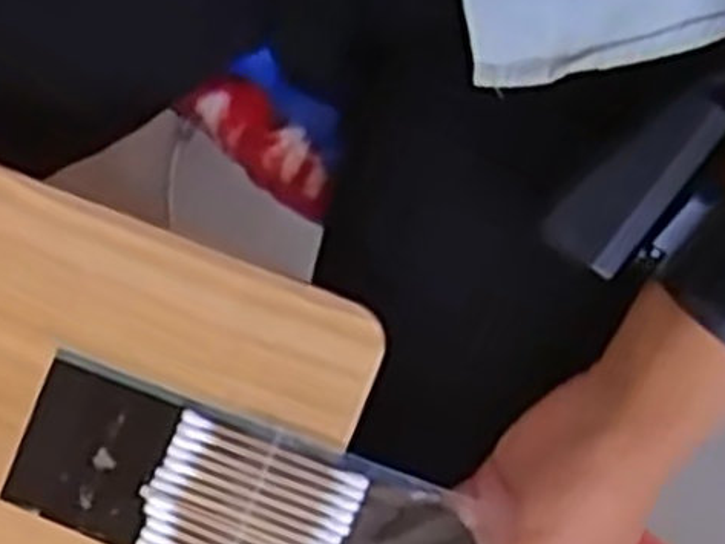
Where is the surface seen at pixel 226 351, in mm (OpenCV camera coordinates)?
(-51, 30, 429)

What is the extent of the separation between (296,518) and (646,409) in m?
0.13

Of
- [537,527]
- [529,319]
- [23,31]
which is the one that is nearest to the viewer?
[537,527]

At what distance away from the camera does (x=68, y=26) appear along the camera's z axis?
1.757 ft

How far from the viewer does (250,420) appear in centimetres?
42.2

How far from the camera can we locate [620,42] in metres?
0.42

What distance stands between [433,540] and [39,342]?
0.16 m

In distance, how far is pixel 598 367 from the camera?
1.396 feet

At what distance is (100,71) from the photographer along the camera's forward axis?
539 millimetres

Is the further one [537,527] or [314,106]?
[314,106]

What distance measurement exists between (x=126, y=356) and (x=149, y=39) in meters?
0.18

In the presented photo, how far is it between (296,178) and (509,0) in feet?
0.54

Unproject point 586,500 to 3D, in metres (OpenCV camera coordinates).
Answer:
(0.076, 0.078, 0.401)

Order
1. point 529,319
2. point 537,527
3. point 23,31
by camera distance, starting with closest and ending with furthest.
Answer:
1. point 537,527
2. point 529,319
3. point 23,31

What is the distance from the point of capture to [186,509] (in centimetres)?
41.4

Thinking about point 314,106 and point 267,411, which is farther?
point 314,106

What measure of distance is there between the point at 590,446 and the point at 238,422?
12.5cm

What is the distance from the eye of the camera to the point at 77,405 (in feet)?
1.40

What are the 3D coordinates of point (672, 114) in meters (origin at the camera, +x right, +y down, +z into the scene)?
(0.102, -0.052, 0.400)

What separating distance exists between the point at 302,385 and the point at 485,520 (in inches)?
3.45

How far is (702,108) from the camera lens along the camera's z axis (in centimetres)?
40.3

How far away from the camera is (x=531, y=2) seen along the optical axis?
41.8 cm
